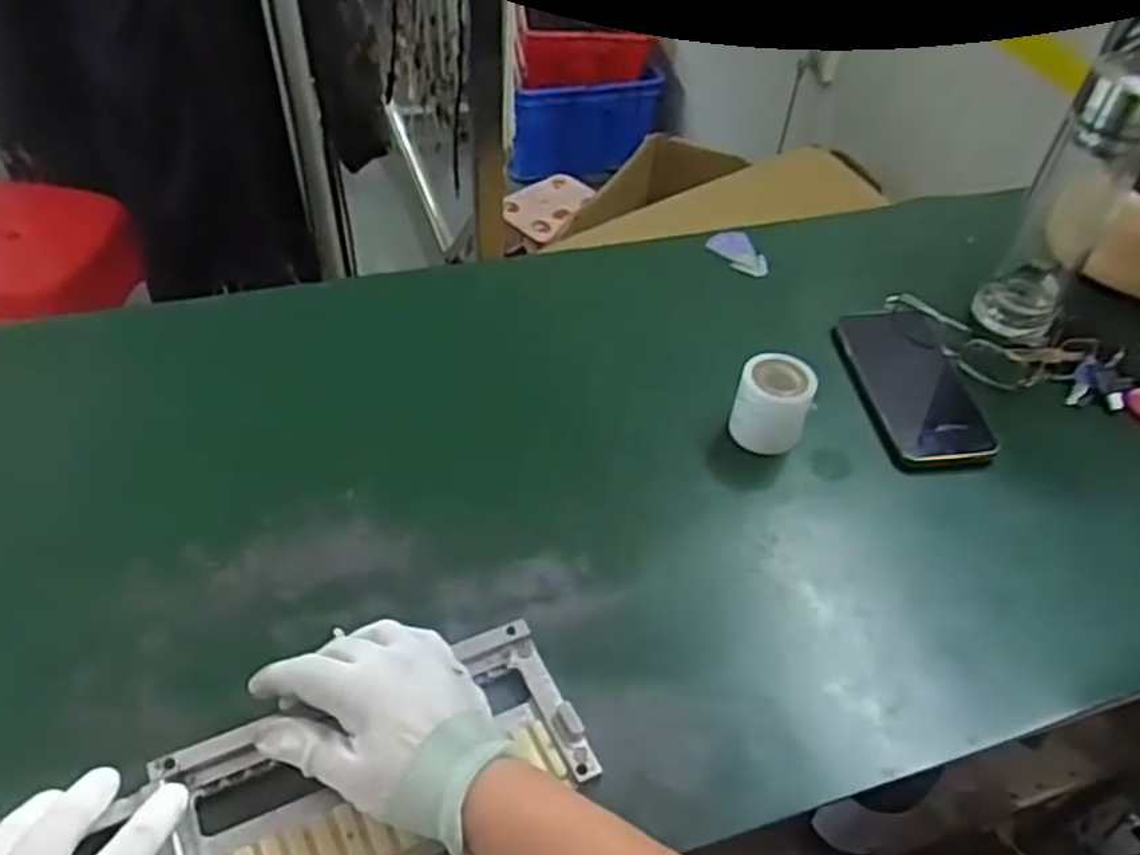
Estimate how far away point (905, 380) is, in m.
0.654
